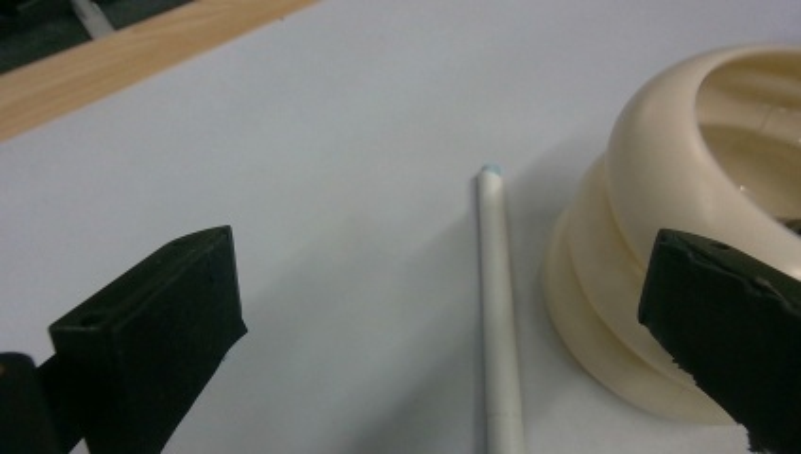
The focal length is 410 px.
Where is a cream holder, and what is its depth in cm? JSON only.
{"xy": [696, 173], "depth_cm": 9.7}
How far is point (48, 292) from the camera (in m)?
0.182
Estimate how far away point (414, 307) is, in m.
0.180
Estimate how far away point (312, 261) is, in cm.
19.1
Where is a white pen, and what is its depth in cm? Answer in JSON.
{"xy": [501, 369], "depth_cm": 16.2}
